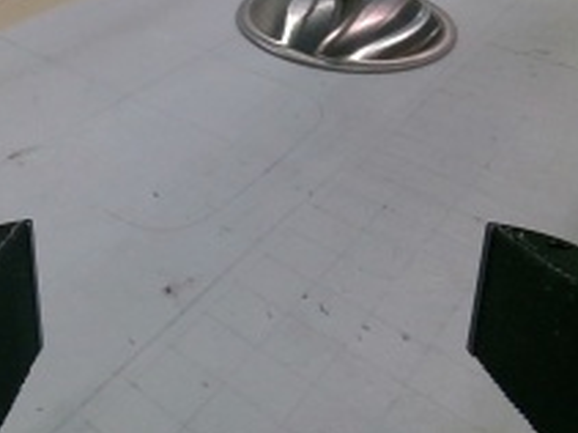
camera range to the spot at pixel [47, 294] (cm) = 21.6
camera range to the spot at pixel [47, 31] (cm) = 39.6
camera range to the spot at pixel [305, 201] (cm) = 27.8
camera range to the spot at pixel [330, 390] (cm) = 20.1
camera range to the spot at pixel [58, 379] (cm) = 18.9
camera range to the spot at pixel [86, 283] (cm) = 22.3
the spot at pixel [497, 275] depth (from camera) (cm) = 10.2
